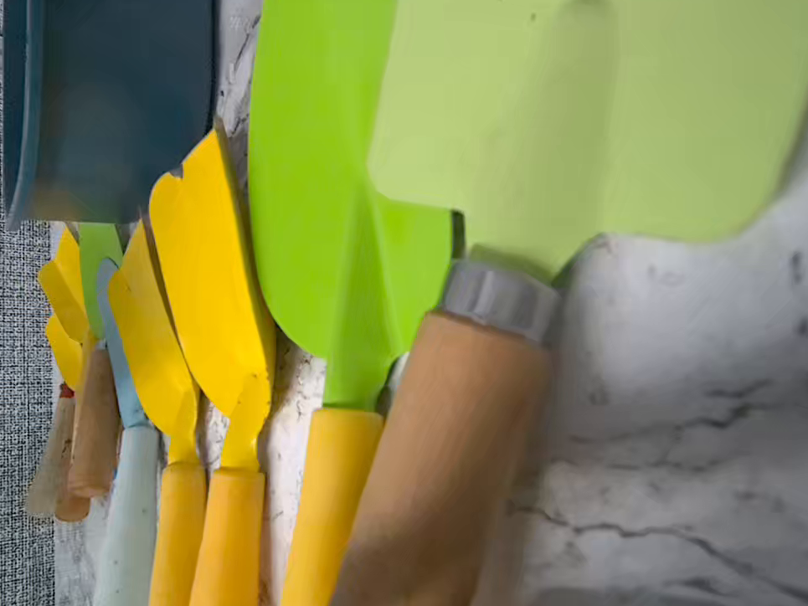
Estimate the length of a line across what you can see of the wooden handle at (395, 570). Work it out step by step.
Real size: about 2.1 cm
Opposite edges: (347, 553), (471, 597)
Apparent size = sqrt((471 - 347)^2 + (597 - 553)^2) = 132 px
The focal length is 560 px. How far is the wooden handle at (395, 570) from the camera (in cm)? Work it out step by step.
Depth = focal length * real size / apparent size = 560 * 2.1 / 132 = 8.9 cm
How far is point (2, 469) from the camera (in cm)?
72.3
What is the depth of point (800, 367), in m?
0.066
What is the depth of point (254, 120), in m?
0.152
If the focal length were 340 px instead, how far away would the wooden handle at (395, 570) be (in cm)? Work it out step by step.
Depth = focal length * real size / apparent size = 340 * 2.1 / 132 = 5.4 cm
